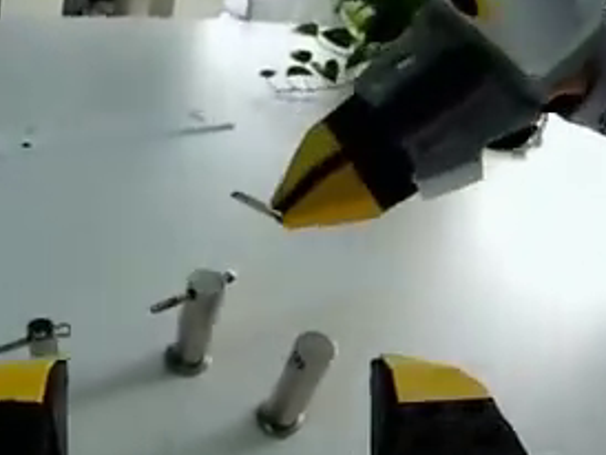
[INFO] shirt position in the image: not in view
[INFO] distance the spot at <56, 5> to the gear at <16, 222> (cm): gear not found
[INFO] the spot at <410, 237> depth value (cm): 46.1
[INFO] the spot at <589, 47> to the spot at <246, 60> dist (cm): 79.2
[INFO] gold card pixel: not in this picture
